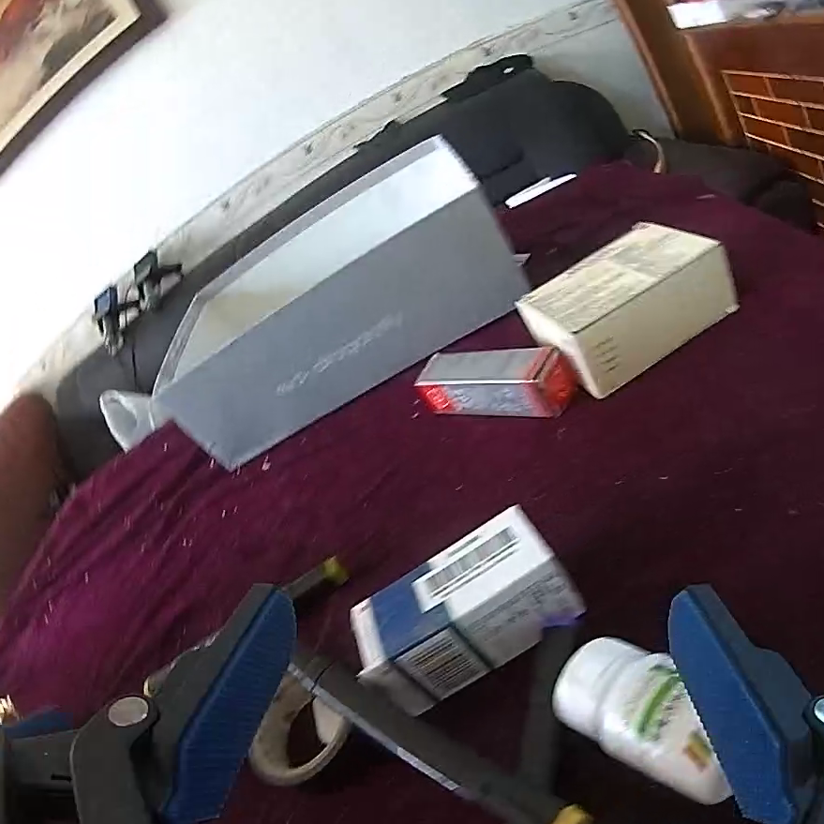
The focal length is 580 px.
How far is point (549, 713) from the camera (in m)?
0.167
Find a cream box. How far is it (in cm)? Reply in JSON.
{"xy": [632, 305], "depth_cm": 27.5}
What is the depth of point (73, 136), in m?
1.237
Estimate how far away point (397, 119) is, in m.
1.447
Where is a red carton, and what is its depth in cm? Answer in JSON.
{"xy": [493, 384], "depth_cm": 30.9}
